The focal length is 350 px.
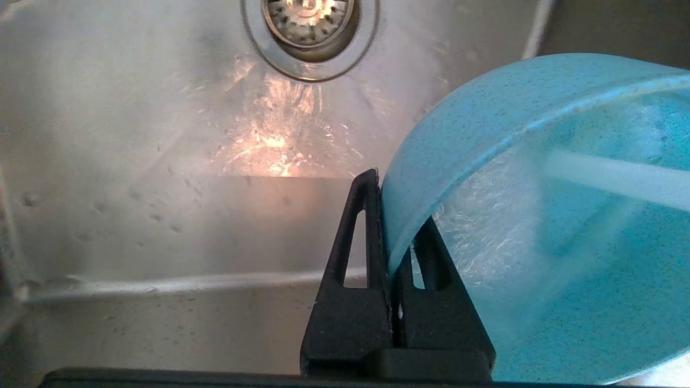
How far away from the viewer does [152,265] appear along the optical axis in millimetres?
322

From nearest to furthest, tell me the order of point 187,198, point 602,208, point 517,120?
point 517,120 → point 602,208 → point 187,198

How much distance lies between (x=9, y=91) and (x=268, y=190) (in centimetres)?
19.8

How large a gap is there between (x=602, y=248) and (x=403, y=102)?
25.3 cm

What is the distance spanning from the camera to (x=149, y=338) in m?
0.292

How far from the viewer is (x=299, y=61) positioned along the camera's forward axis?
30.7 centimetres

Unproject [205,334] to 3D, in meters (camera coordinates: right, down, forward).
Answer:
(-0.123, 0.120, 0.305)

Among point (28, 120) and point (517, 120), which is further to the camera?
point (28, 120)

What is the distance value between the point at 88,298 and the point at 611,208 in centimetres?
38.9

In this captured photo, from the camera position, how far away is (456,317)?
7.5cm

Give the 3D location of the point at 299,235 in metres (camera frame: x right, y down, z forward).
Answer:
(-0.049, 0.040, 0.370)

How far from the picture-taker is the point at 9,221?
0.267 m

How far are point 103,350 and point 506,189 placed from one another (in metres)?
0.317

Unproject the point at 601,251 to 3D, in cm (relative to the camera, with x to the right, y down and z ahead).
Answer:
(10.5, 2.2, 14.1)

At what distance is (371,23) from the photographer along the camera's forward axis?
0.318 meters

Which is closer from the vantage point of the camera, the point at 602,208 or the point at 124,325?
the point at 602,208

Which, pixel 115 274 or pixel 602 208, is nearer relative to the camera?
pixel 602 208

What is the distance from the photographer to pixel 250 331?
0.317m

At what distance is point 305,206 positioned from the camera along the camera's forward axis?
361 mm

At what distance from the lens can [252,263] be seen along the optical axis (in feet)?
1.175

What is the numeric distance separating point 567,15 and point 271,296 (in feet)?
1.307

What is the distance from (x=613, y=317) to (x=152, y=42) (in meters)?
0.325

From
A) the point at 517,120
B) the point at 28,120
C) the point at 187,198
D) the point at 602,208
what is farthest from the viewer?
the point at 187,198
